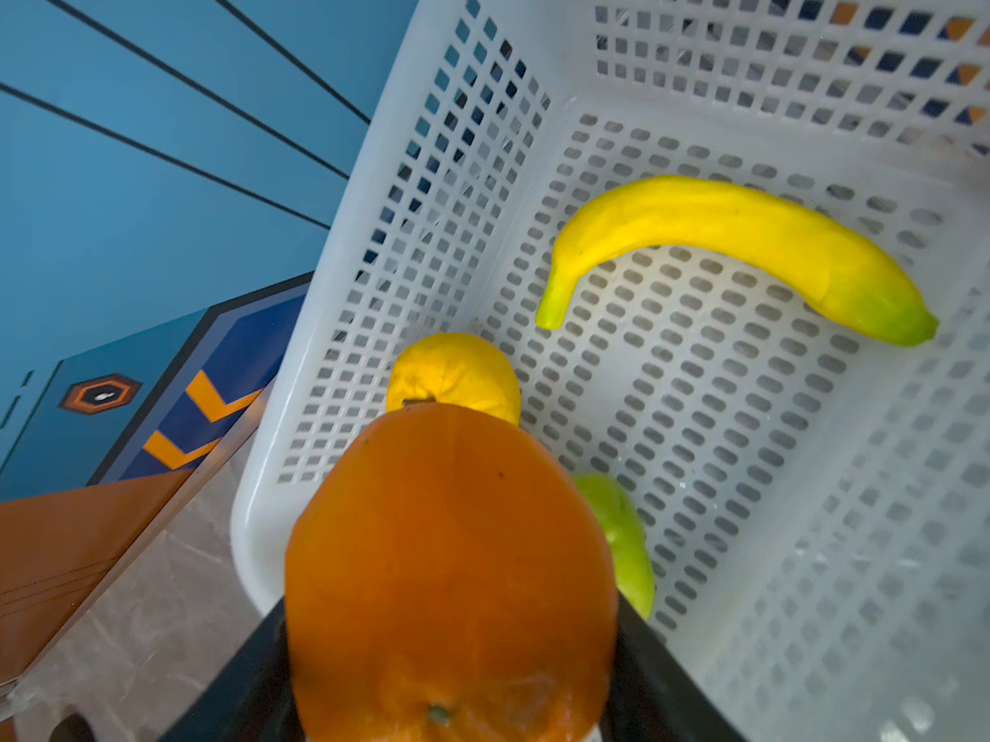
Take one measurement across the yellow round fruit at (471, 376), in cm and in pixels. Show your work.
Real size ≈ 6.6 cm
Edge pixels: (393, 369), (518, 381)
Size in pixels = √((518 - 393)² + (381 - 369)²) = 126 px
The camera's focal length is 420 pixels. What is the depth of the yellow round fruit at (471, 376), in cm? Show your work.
Distance from the camera = focal length × real size / size in pixels = 420 × 6.6 / 126 = 22.0 cm
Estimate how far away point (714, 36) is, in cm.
18.5
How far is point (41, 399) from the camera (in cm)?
27.8
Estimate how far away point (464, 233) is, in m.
0.250
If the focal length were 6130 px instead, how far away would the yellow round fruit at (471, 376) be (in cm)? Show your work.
Distance from the camera = focal length × real size / size in pixels = 6130 × 6.6 / 126 = 321.1 cm
